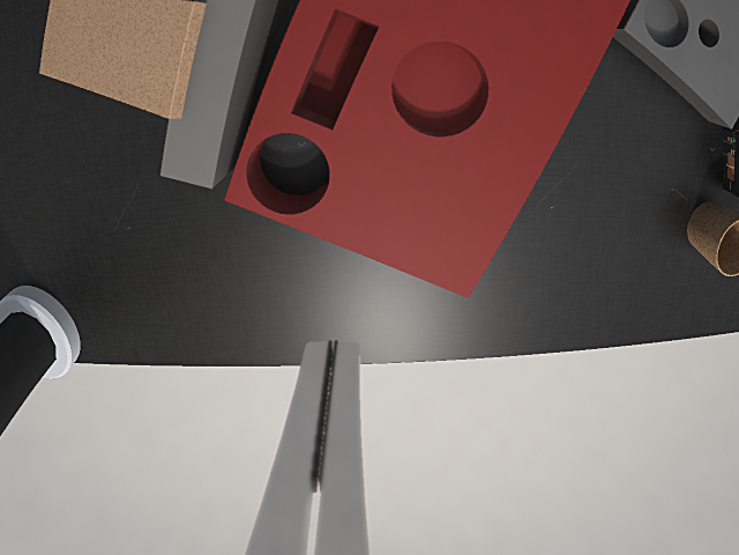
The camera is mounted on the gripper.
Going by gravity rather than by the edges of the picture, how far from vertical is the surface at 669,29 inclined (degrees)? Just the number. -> 90
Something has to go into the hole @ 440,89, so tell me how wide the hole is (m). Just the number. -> 0.05
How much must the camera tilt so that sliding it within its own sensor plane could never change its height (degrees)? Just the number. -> 27
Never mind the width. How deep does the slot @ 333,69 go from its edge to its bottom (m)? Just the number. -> 0.03
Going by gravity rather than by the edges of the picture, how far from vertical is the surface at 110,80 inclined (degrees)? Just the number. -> 67
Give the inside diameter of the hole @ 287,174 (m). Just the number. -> 0.05
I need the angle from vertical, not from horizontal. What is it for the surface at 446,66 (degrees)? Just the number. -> 90
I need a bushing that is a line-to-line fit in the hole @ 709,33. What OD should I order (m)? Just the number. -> 0.02
